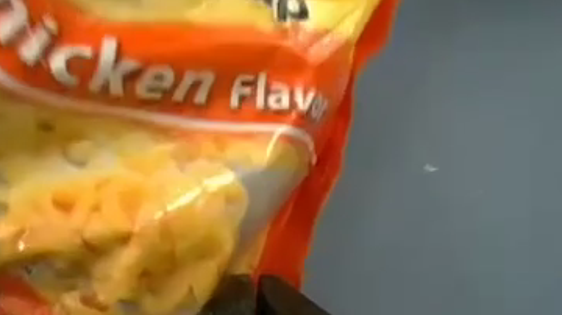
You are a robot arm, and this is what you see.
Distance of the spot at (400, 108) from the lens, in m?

0.157 metres.

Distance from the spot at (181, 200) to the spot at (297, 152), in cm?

2.4 centimetres.

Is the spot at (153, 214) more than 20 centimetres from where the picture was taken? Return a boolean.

False

